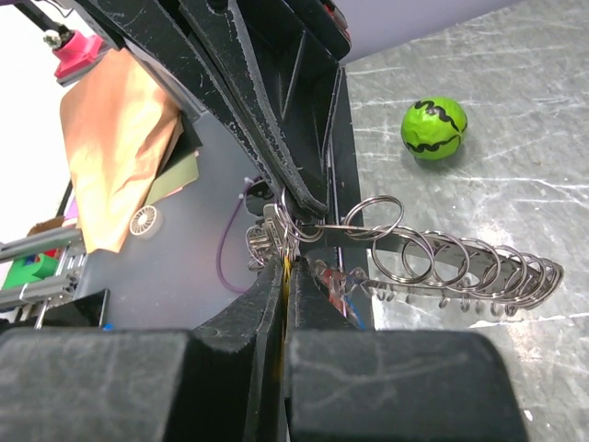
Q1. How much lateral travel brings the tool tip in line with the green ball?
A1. Just about 16.7cm to the right.

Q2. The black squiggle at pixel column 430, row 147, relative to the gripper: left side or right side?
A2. My answer: right.

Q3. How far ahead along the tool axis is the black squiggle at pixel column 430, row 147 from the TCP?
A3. Roughly 28.2cm ahead of the tips.

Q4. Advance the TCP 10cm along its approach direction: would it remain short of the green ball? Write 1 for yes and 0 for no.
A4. 1

